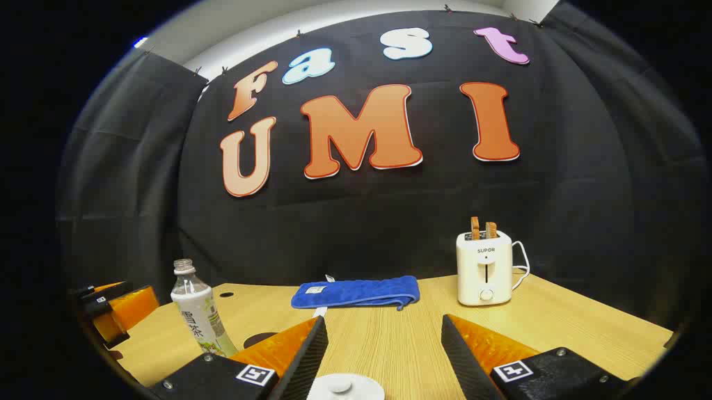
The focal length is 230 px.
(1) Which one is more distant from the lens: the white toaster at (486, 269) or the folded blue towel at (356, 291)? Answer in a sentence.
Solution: The folded blue towel is further away.
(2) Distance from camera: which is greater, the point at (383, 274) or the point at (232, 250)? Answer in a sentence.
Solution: The point at (232, 250) is the more distant one.
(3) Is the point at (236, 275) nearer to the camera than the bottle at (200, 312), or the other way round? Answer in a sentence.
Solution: The bottle at (200, 312) is closer.
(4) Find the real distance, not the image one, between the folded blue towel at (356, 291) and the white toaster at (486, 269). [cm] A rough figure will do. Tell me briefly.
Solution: Around 33 centimeters, point to point.
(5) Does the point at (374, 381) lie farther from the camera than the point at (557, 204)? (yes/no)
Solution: no
